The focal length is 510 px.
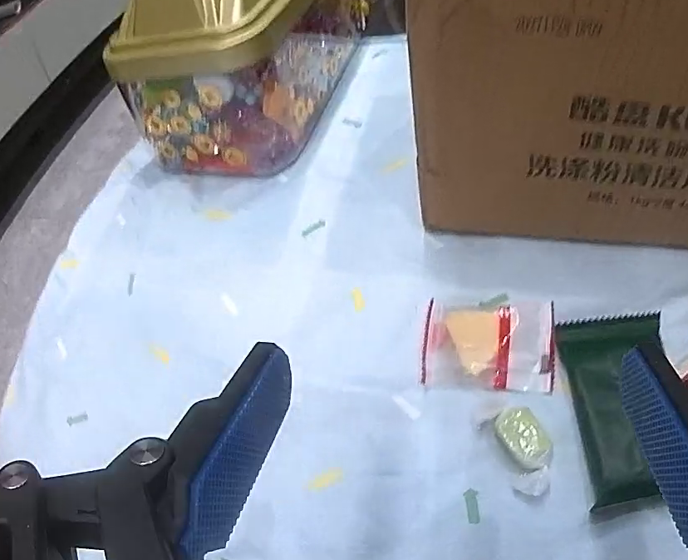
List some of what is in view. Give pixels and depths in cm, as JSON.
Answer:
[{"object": "green wrapper", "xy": [607, 414], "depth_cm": 18.7}, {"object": "candy jar", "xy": [229, 48], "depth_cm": 24.9}]

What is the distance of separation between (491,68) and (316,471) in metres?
0.180

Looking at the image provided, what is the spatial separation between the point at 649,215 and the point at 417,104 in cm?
12.7

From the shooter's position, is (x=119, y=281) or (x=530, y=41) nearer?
(x=530, y=41)

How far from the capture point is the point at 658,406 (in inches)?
3.35

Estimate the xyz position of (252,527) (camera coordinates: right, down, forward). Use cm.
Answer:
(-4.3, 10.5, 19.9)

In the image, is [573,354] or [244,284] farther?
[244,284]

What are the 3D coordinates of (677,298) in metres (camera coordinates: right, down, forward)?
(0.164, 0.014, 0.216)

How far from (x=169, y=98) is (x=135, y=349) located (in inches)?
5.82

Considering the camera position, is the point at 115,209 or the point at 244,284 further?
the point at 115,209

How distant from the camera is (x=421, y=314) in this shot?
0.244m

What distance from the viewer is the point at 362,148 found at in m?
0.324

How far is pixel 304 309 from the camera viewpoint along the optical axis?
0.259 m

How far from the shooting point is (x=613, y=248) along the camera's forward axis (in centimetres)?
24.2

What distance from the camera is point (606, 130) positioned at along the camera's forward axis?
0.185 metres

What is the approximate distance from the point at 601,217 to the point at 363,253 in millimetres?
125

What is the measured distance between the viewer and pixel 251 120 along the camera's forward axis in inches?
11.65

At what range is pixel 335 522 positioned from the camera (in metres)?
0.195
